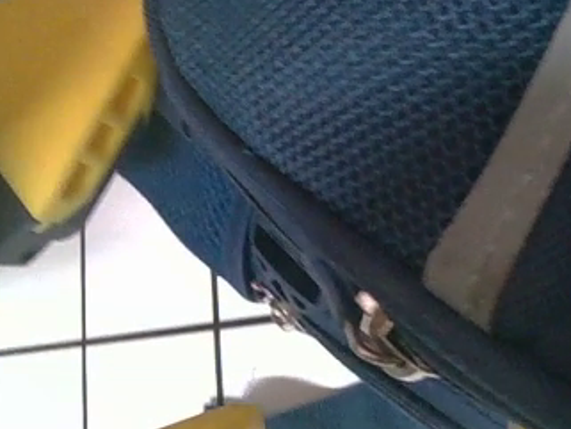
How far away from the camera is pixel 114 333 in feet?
1.097

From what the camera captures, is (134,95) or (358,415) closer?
(134,95)

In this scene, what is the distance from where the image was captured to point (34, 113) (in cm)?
17.0

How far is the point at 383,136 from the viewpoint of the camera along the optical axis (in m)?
0.092

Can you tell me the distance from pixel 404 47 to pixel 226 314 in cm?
20.2

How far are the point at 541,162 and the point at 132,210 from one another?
0.886 feet

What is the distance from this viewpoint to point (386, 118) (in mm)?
92

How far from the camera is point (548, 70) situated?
80 mm

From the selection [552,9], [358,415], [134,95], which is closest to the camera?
[552,9]

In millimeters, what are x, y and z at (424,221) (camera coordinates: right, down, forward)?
(18, 1, 89)

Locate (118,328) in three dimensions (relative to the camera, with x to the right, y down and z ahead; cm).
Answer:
(-7.5, 5.1, 33.3)

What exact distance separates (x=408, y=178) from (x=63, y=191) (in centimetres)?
11.2

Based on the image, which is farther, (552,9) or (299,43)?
(299,43)

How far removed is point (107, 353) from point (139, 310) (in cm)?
3.1

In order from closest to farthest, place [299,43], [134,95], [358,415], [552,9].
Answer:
[552,9]
[299,43]
[134,95]
[358,415]

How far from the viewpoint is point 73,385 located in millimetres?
356

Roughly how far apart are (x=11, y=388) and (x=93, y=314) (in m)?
0.090

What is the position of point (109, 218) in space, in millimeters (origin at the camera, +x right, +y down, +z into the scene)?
(-82, 1, 346)

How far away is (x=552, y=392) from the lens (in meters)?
0.075

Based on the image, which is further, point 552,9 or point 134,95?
point 134,95

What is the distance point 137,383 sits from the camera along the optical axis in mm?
318

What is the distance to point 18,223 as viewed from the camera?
0.170 meters
